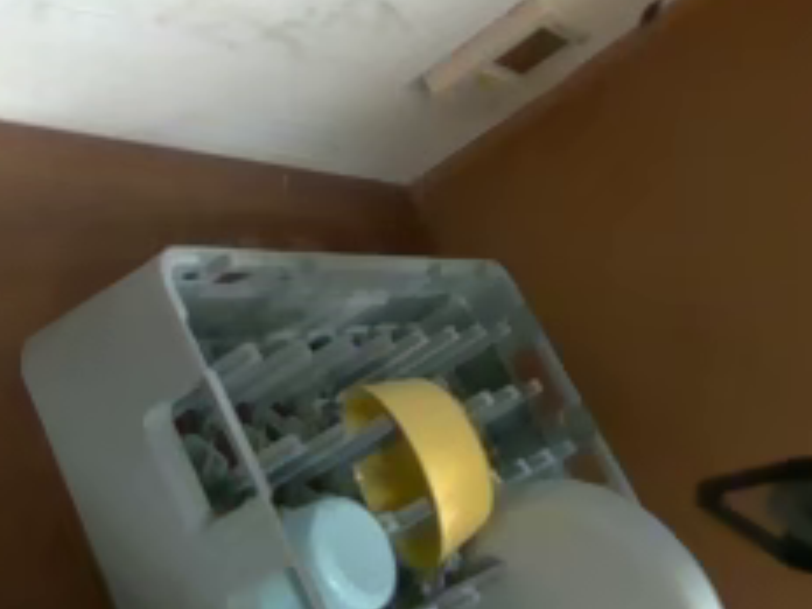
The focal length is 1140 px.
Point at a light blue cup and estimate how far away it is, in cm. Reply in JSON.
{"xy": [344, 544], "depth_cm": 54.6}
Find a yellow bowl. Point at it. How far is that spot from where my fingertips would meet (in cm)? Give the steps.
Where the fingertips would meet: at (329, 595), depth ≈ 9.5 cm
Yellow bowl: at (428, 467), depth ≈ 65.2 cm
Forward = object depth − fingertip depth = 65.2 − 9.5 = 55.7 cm
Right of the fingertips ≈ 5.1 cm
Down from the fingertips ≈ 12.3 cm
Distance = √(forward² + right² + down²) = √(55.7² + 5.1² + 12.3²) = 57.3 cm
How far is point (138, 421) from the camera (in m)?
0.556
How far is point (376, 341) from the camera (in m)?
0.774
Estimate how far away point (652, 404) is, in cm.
104.3
